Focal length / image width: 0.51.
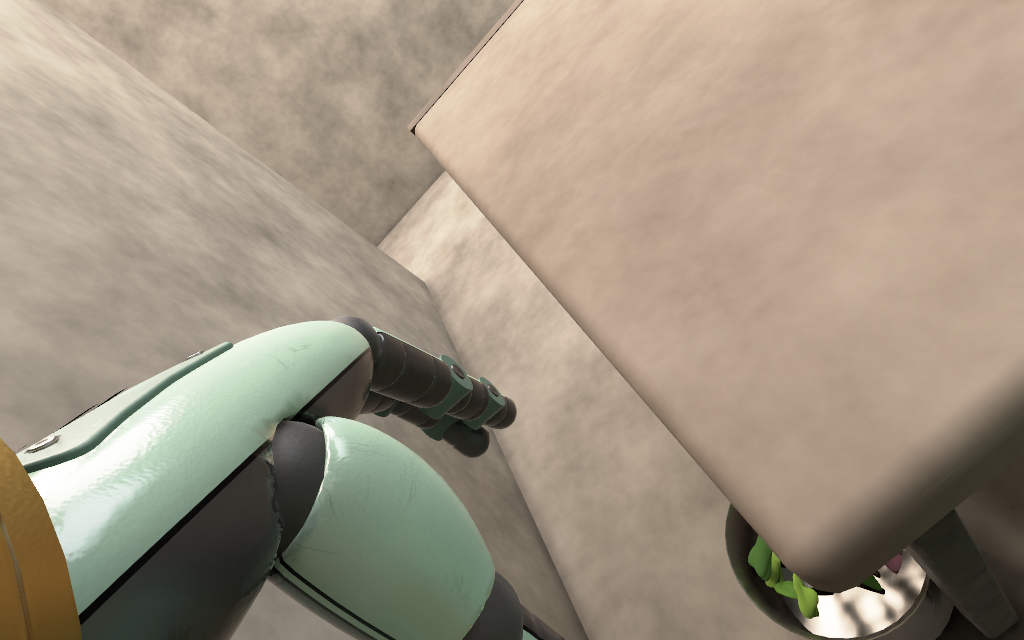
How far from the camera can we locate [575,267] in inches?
20.45

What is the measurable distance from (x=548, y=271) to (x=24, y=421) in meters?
0.596

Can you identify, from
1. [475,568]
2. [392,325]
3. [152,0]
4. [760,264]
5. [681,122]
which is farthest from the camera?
[152,0]

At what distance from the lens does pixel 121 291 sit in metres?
0.877

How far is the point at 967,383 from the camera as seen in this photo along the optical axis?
264 mm

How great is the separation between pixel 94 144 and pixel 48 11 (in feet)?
2.647

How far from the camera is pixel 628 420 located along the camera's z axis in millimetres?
1354

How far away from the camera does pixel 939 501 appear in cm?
26.4

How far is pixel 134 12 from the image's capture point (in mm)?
2316

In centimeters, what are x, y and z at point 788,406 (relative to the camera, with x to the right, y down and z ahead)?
(16.2, 5.1, 31.6)

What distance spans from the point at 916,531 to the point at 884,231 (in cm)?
17.4

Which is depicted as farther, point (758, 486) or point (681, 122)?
point (681, 122)

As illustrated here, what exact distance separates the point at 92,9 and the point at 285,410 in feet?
10.128

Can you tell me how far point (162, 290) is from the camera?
0.962m

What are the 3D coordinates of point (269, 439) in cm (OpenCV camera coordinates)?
(-3.2, 1.6, 7.1)

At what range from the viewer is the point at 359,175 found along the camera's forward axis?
9.705 feet

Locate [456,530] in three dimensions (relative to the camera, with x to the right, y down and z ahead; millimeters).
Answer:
(-8, 32, 81)

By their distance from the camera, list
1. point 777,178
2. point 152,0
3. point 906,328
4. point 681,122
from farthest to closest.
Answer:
point 152,0, point 681,122, point 777,178, point 906,328

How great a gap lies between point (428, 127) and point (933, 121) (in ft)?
2.881

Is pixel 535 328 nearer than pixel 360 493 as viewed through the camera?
No

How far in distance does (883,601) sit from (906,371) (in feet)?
2.607

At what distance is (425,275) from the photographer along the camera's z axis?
100.73 inches

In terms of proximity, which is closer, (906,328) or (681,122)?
(906,328)
